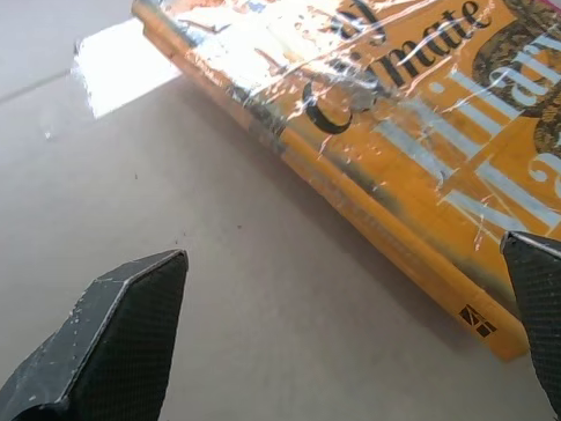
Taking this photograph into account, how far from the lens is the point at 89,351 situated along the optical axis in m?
0.062

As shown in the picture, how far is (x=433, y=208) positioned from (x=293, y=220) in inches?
2.51

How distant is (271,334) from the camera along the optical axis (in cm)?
16.7

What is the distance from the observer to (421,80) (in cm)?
19.1

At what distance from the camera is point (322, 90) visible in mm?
189

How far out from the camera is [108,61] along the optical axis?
25.6cm

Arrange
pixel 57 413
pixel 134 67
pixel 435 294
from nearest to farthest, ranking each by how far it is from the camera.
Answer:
pixel 57 413 < pixel 435 294 < pixel 134 67

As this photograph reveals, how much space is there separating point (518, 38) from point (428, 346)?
0.472 ft

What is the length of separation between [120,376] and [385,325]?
0.125 m

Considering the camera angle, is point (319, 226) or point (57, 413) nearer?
point (57, 413)

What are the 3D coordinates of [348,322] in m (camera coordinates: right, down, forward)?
(0.026, 0.043, 0.173)

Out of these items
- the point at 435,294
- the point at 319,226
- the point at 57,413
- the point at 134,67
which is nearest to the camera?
the point at 57,413

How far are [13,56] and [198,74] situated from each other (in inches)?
4.62

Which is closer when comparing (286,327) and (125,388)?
(125,388)

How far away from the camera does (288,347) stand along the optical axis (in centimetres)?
16.5

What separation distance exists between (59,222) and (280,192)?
3.68 inches

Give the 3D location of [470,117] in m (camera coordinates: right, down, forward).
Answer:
(0.076, -0.037, 0.180)

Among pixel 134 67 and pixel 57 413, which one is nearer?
pixel 57 413

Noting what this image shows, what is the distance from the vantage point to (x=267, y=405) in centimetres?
15.1

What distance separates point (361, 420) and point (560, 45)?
18.3cm

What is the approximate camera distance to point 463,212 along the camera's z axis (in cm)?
15.8

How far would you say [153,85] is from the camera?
9.74 inches

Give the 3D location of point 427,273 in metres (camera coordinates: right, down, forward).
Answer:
(0.051, 0.022, 0.154)
